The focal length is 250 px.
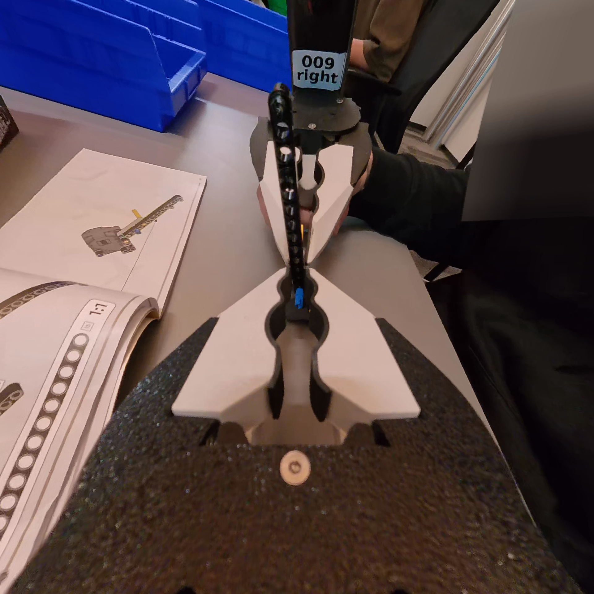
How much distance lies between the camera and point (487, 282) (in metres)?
0.302

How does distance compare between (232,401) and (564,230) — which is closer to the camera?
(232,401)

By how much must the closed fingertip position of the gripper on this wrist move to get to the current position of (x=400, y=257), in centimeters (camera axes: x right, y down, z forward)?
(13.5, -3.7, 17.0)

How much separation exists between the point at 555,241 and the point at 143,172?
431mm

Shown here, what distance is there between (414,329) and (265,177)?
203 mm

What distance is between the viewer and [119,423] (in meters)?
0.061

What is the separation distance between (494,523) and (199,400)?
0.217 feet

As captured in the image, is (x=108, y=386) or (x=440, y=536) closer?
(x=440, y=536)

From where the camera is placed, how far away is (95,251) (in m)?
0.203

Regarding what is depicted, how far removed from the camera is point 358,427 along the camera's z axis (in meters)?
0.061

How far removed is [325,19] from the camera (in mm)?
160

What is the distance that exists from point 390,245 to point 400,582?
1.095 ft

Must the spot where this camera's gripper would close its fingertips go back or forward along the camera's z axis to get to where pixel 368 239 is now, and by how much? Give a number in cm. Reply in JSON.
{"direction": "forward", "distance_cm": 17.4}

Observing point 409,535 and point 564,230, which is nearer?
point 409,535

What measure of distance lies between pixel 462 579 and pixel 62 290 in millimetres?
195

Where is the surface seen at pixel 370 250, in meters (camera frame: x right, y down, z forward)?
(0.093, -0.059, 0.315)

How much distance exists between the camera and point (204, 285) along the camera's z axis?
0.216 m

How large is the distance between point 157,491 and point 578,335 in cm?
31.8

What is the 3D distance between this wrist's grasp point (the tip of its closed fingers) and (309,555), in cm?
12.6

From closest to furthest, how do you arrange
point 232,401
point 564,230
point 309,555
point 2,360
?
point 309,555 < point 232,401 < point 2,360 < point 564,230

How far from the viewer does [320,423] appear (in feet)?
0.584

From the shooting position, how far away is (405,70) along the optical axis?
3.316ft

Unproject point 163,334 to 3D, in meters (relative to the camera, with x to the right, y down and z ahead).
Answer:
(-0.098, 0.027, 0.183)

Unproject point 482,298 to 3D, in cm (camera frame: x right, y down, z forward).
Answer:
(21.9, 0.1, 29.4)

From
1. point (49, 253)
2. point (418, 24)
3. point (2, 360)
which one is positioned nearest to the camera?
point (2, 360)

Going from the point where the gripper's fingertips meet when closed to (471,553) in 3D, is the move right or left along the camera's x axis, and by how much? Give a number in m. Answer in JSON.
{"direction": "right", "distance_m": 0.028}

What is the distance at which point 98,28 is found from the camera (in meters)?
0.248
